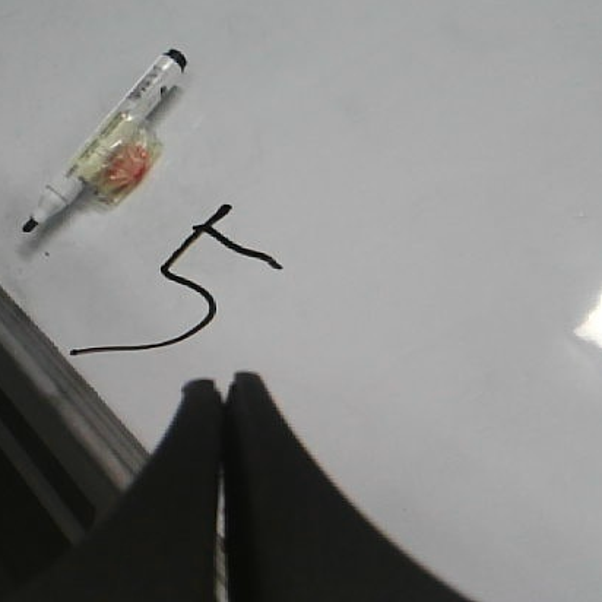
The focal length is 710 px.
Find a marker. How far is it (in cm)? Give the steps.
Location: (116, 157)
Opposite edges: (94, 135), (142, 177)
Size in pixels = √((142 - 94)² + (177 - 135)²) = 64 px
Actual size ≈ 3.5 cm
Distance from the camera = focal length × actual size / size in pixels = 710 × 3.5 / 64 = 38.8 cm
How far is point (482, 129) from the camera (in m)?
0.349
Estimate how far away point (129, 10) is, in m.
0.468
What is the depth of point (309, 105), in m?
0.388
